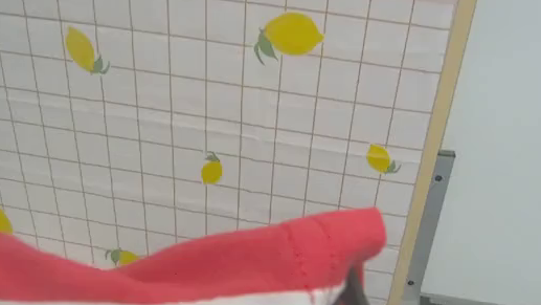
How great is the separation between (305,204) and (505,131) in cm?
32.2

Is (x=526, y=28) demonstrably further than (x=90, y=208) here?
No

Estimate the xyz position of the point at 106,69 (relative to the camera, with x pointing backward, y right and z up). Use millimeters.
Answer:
(-720, -217, 109)

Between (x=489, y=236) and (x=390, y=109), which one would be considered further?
(x=489, y=236)

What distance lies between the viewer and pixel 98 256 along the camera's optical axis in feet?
2.810

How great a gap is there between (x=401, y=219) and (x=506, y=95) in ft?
0.794

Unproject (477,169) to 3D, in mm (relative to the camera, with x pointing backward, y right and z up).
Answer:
(-795, 325, -26)

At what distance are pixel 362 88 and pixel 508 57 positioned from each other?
0.766 ft

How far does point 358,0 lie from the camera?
2.034ft

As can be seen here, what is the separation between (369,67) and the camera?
644mm

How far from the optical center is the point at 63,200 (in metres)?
0.824

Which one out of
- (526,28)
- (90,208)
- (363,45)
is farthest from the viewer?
(90,208)

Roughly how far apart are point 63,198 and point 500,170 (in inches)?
26.89

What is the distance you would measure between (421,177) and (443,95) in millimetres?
112

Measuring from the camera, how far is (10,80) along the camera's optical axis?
2.488ft

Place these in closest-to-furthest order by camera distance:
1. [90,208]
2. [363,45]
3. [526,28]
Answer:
[363,45]
[526,28]
[90,208]

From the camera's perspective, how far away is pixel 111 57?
71.3 cm

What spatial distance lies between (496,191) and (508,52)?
0.711 feet

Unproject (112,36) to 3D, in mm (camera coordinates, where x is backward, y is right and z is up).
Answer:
(-700, -202, 148)

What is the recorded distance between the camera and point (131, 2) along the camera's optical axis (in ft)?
2.228

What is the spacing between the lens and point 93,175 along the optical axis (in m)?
0.794

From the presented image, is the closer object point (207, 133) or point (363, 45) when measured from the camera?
point (363, 45)

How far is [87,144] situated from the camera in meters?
0.772
